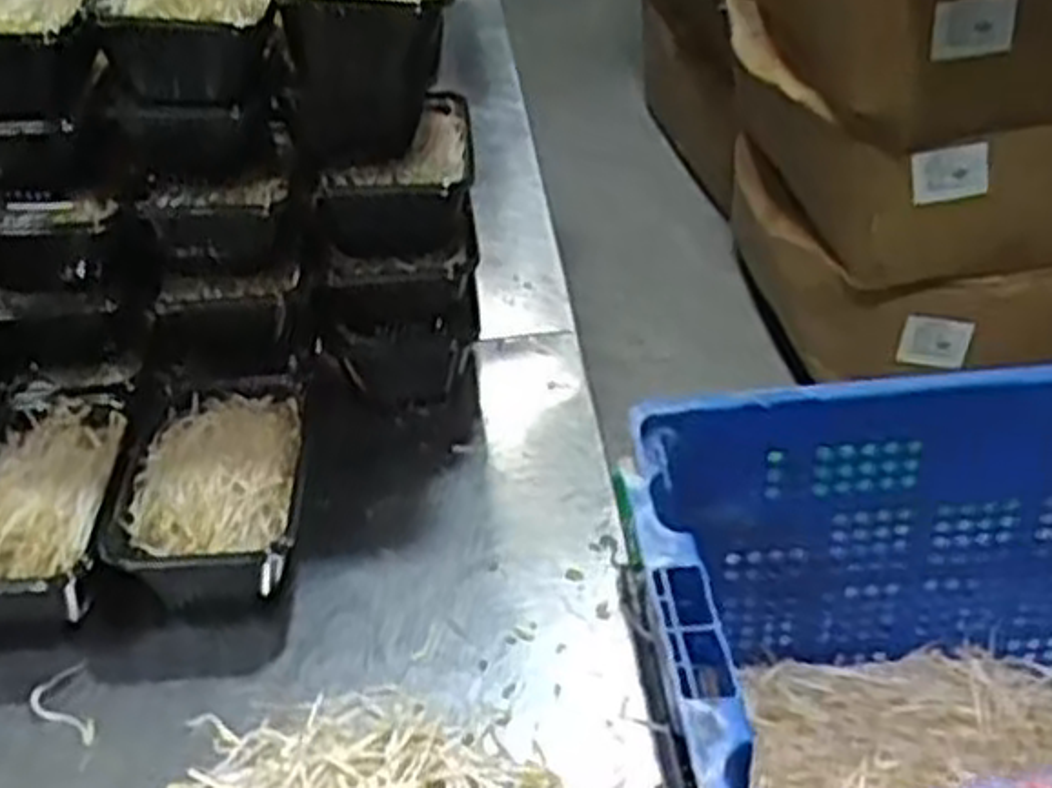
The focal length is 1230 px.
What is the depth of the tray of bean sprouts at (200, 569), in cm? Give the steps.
Edges: (204, 380), (203, 605)
True size ≈ 15.2 cm
Size in pixels = √((204 − 203)² + (605 − 380)²) = 225 px
Distance from the camera = focal length × true size / size in pixels = 1230 × 15.2 / 225 = 83.1 cm
